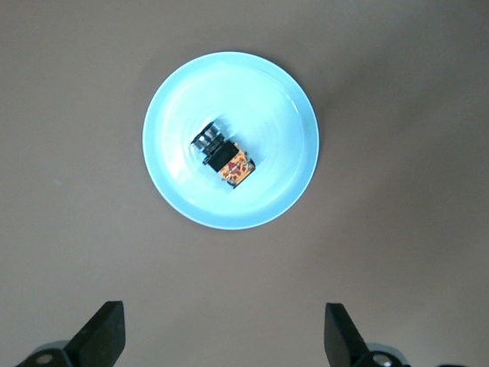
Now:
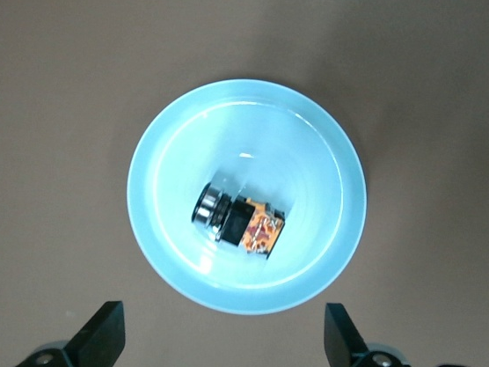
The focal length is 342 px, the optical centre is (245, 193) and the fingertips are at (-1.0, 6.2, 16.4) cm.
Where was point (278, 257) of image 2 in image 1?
[242, 192]
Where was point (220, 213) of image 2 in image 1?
[214, 145]
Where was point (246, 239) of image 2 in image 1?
[225, 170]
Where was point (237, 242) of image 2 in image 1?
[217, 169]
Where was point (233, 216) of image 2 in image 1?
[222, 150]
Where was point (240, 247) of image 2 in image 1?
[218, 174]
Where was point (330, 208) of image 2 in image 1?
[288, 168]
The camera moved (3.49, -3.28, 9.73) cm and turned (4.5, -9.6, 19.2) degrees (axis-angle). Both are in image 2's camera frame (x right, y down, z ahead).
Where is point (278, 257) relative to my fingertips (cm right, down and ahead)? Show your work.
Same point in image 1: (242, 192)
Lens distortion: small
Corrected for the turn = (242, 192) rotated by (-4.5, 9.6, -19.2) degrees = (303, 210)
Parallax in y = 210 - 257 = -47 px
Pixels from centre = 210 - 193 = 17 px
Depth = (focal length * move down - pixels from centre * move ahead) / parallax = (342 * (-3.28) - 17 * 9.73) / (-47) = (-1121.76 - 165.41) / (-47) = -1287.17 / (-47) = 27.4 cm
Right of the camera = (x - centre x) * depth / focal length = (278 - 245) * 27.4 / 342 = 2.6 cm
Down from the camera = (y - centre y) * depth / focal length = (257 - 193) * 27.4 / 342 = 5.1 cm
From the fingertips = (right, down, depth) - fingertips = (2.6, 5.1, 27.4) - (-1.0, 6.2, 16.4) = (3.6, -1.1, 11.0) cm
Would the fingertips close on that exact spot? no
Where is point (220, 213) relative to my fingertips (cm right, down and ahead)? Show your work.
Same point in image 1: (214, 145)
Lens distortion: small
Corrected for the turn = (214, 145) rotated by (-4.5, 9.6, -19.2) degrees = (261, 175)
Parallax in x = 261 - 220 = 41 px
Pixels from centre = 261 - 245 = 16 px
Depth = (focal length * move right - pixels from centre * move ahead) / parallax = (342 * 3.49 - 16 * 9.73) / 41 = (1193.58 - 155.68) / 41 = 1037.9 / 41 = 25.3 cm
Right of the camera = (x - centre x) * depth / focal length = (220 - 245) * 25.3 / 342 = -1.8 cm
Down from the camera = (y - centre y) * depth / focal length = (213 - 193) * 25.3 / 342 = 1.5 cm
From the fingertips = (right, down, depth) - fingertips = (-1.8, 1.5, 25.3) - (-1.0, 6.2, 16.4) = (-0.8, -4.7, 8.9) cm
Would the fingertips close on that exact spot? no
